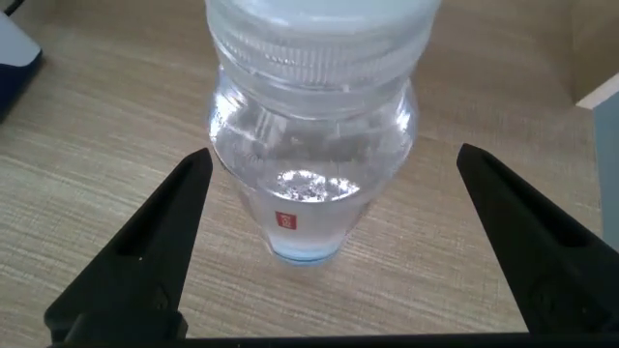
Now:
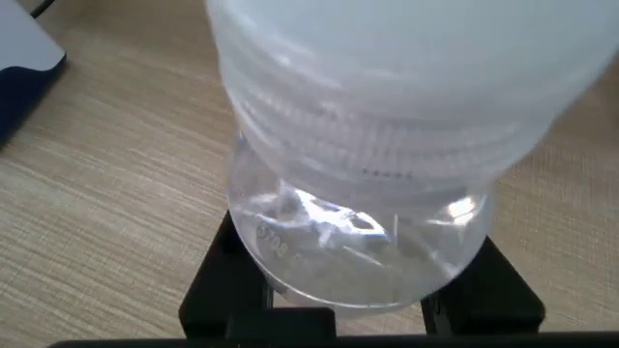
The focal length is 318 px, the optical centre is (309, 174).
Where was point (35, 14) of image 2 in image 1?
[8, 13]
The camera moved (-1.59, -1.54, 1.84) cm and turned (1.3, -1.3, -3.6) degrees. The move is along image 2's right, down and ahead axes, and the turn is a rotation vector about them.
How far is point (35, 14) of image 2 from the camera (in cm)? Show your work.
Same point in image 1: (8, 13)
Lens distortion: small
Without the rotation = (8, 13) rotated by (-1.3, 1.3, 3.6) degrees = (35, 7)
Parallax in y = 7 - 14 = -7 px, too small to triangulate
Estimated depth ≈ 27.7 cm
